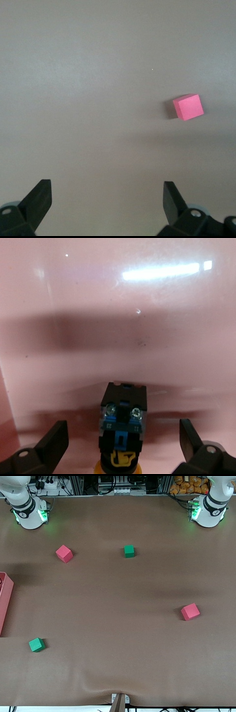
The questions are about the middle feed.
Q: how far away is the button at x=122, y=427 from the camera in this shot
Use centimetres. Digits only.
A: 12.2
